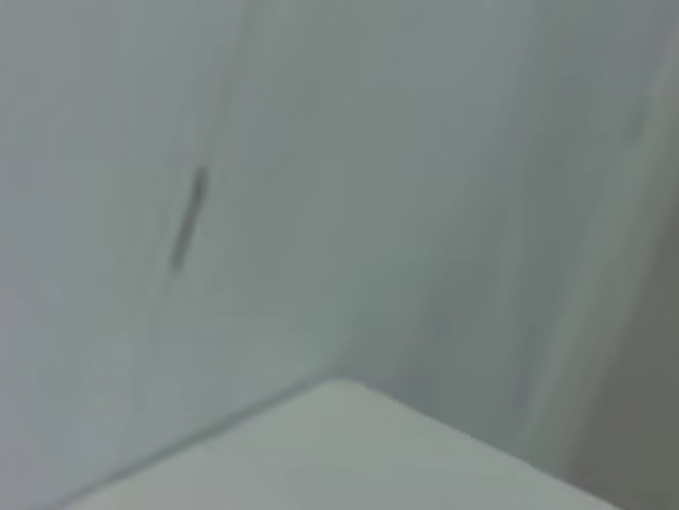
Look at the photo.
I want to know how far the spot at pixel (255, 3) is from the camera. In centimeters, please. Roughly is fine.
59 centimeters
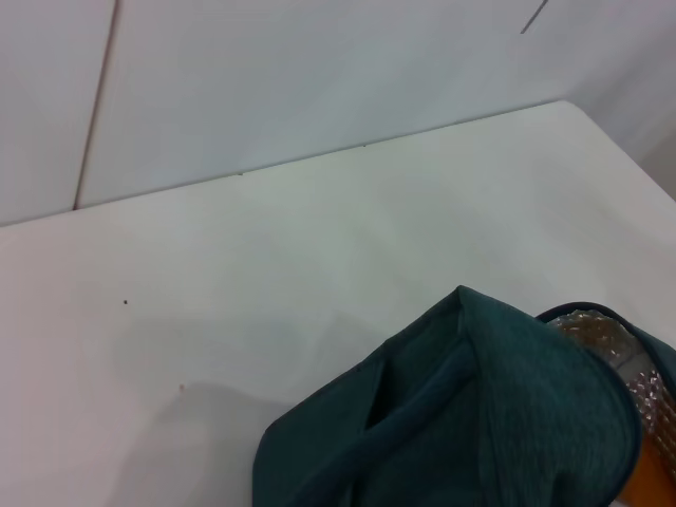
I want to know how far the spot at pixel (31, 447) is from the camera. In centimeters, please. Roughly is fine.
29 centimeters
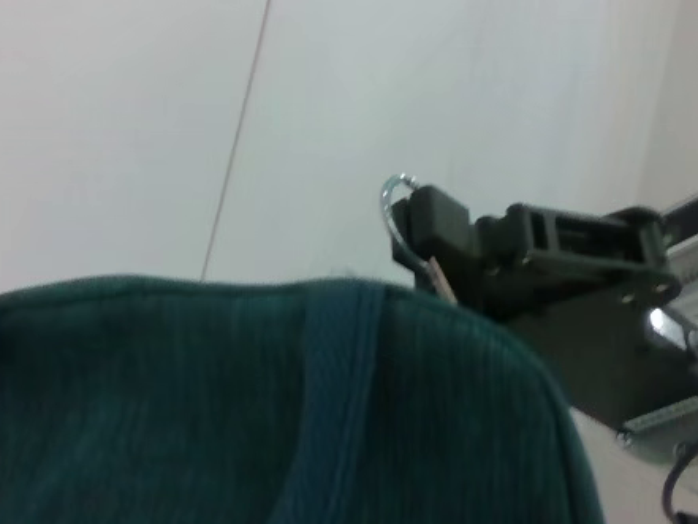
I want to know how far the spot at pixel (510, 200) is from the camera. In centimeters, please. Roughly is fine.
105 centimeters
